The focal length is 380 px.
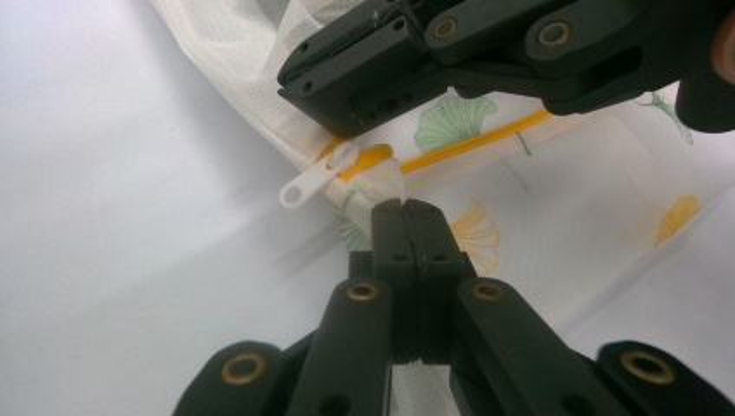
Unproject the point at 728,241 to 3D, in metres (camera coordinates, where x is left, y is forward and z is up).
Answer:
(-0.196, 0.203, -0.018)

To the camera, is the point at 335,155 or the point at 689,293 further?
the point at 689,293

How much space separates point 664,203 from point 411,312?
19.5 centimetres

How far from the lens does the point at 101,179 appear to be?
13.7cm

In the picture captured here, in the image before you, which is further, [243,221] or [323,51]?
[243,221]

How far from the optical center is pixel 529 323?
61 mm

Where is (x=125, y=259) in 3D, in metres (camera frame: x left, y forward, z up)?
(0.082, 0.127, -0.017)

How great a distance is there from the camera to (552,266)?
0.547 feet

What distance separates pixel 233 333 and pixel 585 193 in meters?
0.175

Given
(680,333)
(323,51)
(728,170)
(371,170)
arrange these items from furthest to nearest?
1. (728,170)
2. (680,333)
3. (371,170)
4. (323,51)

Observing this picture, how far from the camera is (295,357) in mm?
61

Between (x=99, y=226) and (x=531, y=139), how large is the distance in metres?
0.194

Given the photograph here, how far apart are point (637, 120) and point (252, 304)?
23.0 centimetres

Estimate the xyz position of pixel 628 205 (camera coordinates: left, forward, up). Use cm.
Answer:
(-13.5, 19.4, 0.2)

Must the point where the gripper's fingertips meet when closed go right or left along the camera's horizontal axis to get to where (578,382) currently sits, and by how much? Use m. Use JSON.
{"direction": "right", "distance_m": 0.018}

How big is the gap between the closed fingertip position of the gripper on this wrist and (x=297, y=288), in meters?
0.046

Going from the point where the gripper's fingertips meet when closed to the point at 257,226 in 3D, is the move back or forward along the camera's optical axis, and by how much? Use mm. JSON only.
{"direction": "forward", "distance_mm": 29}

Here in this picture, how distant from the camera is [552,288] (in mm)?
162

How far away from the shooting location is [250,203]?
14.5 cm

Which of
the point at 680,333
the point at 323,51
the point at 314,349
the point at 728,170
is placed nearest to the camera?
the point at 314,349

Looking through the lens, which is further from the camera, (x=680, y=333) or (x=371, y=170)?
(x=680, y=333)

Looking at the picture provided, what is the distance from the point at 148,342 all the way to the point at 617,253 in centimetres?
20.1

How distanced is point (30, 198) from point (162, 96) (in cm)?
6.0

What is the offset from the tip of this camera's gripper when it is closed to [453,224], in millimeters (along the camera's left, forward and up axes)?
(-27, 50, 0)

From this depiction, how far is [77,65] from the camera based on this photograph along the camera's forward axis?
15.5 centimetres

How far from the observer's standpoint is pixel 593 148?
0.668 feet

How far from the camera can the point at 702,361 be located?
0.167 m
